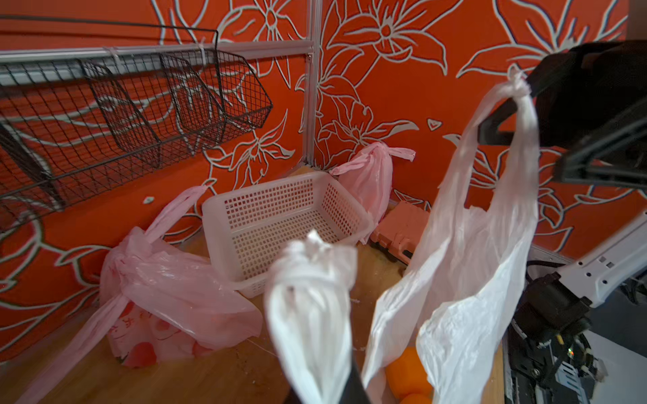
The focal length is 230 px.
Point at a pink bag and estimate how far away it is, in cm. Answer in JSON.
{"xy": [365, 174], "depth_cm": 60.0}
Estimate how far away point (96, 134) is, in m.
0.350
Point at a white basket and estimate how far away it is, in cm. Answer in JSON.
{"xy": [259, 216], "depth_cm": 62.6}
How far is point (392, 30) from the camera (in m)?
0.636
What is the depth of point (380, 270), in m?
0.563
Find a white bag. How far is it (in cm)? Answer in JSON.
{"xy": [317, 314], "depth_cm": 8.1}
